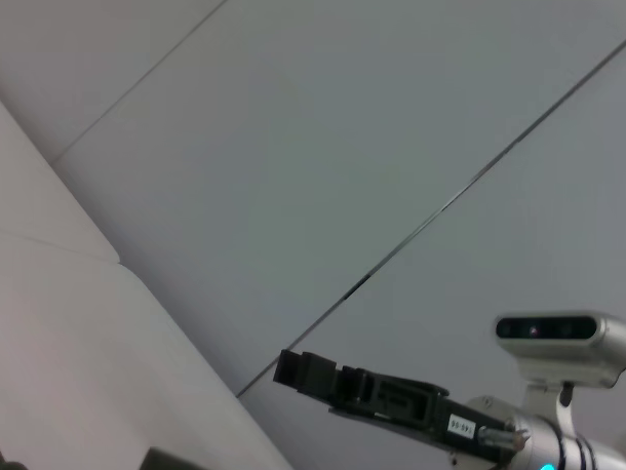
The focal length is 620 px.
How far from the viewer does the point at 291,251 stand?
750 millimetres

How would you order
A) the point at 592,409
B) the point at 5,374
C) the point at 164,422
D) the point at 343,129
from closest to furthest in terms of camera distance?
the point at 5,374 < the point at 164,422 < the point at 592,409 < the point at 343,129

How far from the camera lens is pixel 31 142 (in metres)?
0.800

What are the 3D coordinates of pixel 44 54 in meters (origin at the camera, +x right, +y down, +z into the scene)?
(-0.363, -0.244, 0.852)

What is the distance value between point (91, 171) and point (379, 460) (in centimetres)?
50.4

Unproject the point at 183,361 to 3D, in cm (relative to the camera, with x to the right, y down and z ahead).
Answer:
(-13.4, 13.1, 64.5)

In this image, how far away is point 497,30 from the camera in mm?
744

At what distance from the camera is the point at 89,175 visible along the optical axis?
815 millimetres

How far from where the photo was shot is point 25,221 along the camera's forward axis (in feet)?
1.915

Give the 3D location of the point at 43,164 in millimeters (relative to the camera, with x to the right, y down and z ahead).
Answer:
(-331, -87, 773)

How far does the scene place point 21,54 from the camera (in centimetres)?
85.8

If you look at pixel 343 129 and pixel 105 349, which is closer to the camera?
pixel 105 349

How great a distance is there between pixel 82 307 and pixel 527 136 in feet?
1.664

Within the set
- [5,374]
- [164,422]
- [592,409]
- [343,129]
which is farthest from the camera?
[343,129]

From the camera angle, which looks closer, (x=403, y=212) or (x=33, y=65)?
(x=403, y=212)

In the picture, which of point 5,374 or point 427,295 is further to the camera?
point 427,295

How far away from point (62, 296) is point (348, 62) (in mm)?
443

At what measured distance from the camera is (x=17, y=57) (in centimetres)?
85.8

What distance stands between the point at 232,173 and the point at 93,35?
0.914 feet

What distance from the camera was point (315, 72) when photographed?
2.559 ft

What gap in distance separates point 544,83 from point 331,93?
0.805ft

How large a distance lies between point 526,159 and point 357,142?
19.4 centimetres

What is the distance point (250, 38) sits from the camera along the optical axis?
0.803m
